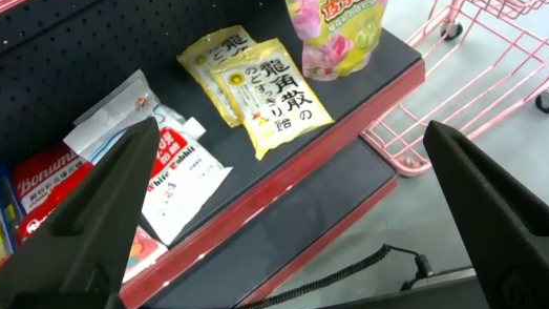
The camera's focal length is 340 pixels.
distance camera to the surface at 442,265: 90.1cm
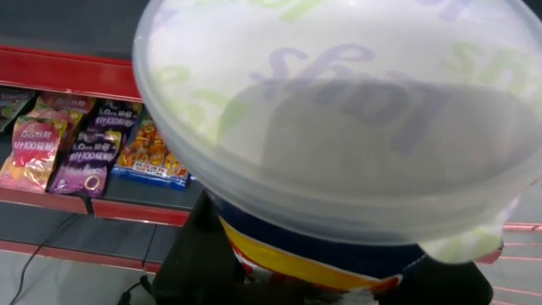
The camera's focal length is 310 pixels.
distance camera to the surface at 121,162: 66.7cm
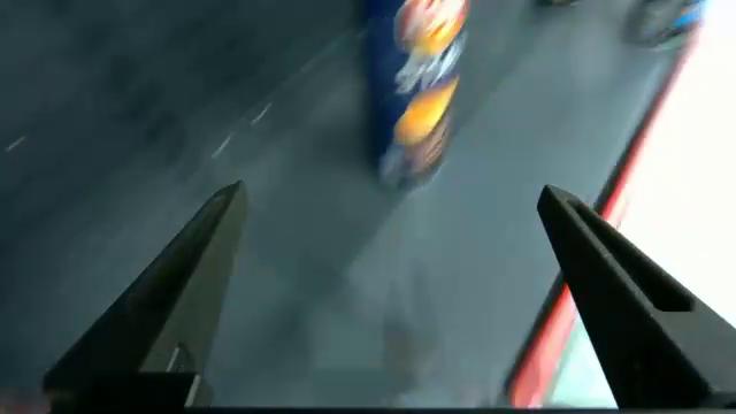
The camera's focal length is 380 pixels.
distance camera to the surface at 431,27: 22.1cm
